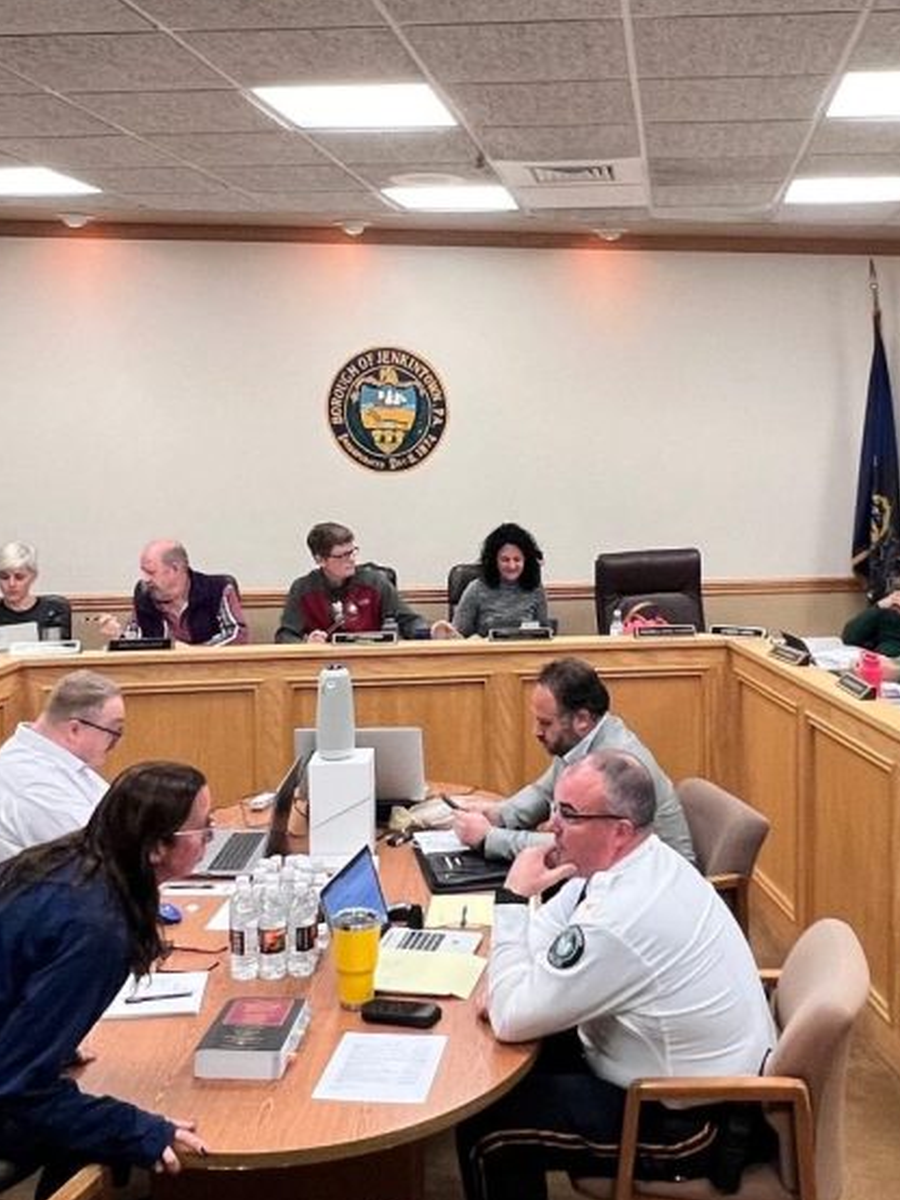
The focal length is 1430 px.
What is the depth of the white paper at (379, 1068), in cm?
251.6
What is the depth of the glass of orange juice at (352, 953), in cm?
277.1
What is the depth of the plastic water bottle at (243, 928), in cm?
294.5
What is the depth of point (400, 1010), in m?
2.71
